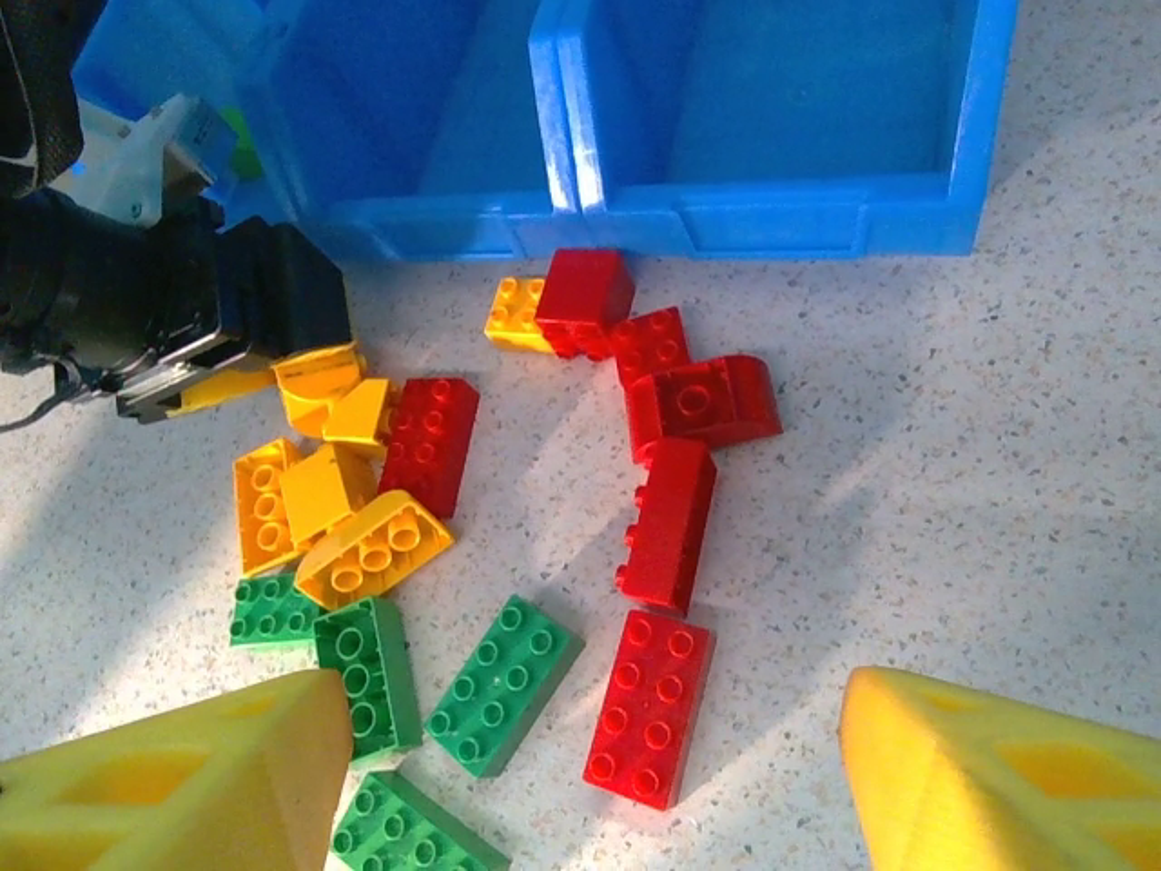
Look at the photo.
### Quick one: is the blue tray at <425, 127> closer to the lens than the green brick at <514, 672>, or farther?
farther

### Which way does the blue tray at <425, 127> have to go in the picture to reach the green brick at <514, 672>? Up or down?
down

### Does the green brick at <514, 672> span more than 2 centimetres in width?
yep

